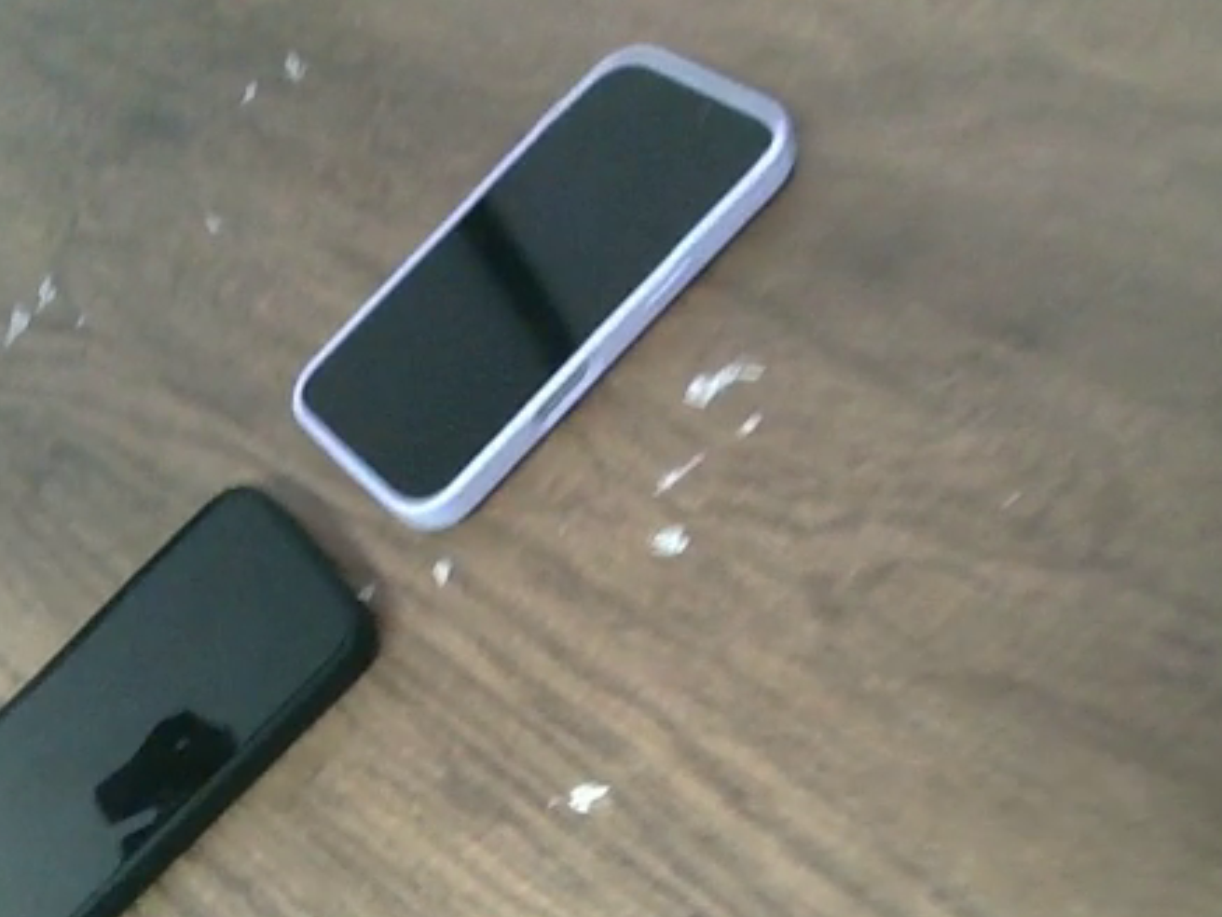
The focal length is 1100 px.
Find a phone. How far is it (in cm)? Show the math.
Position in the image: (650, 163)
Edge pixels: (352, 476), (730, 80)
Apparent size = √((730 - 352)² + (476 - 80)²) = 547 px
True size ≈ 15.5 cm
Distance from the camera = focal length · true size / apparent size = 1100 · 15.5 / 547 = 31.2 cm
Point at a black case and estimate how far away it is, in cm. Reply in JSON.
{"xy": [356, 650], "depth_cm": 28.4}
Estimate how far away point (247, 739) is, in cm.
28.3
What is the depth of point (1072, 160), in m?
0.28
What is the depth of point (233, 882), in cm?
28.2
